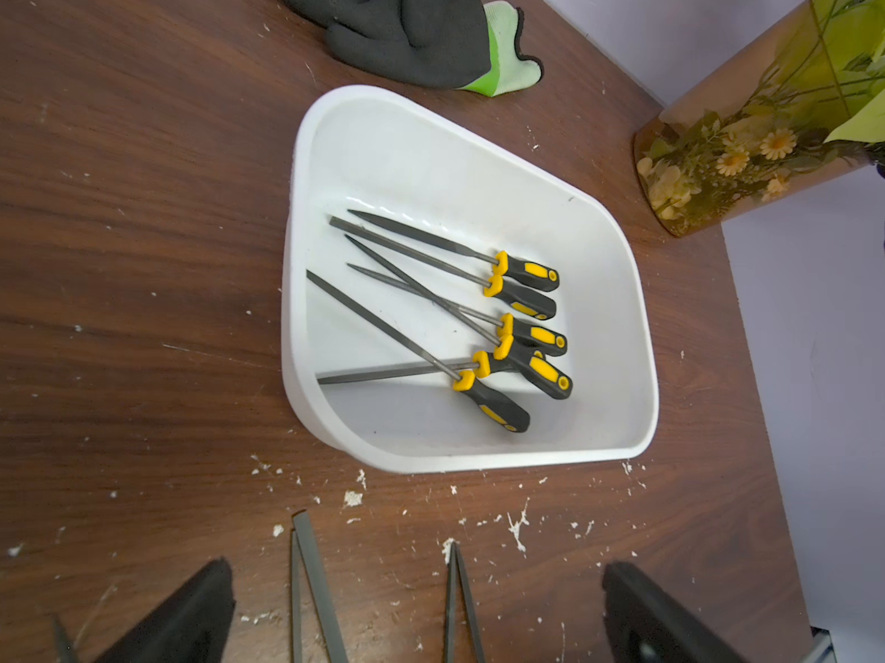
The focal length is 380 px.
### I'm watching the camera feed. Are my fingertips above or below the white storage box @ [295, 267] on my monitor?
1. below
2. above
1

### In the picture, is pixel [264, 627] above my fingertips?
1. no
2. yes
1

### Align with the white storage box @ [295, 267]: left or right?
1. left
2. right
1

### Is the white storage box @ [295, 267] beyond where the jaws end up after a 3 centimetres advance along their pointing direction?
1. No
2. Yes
2

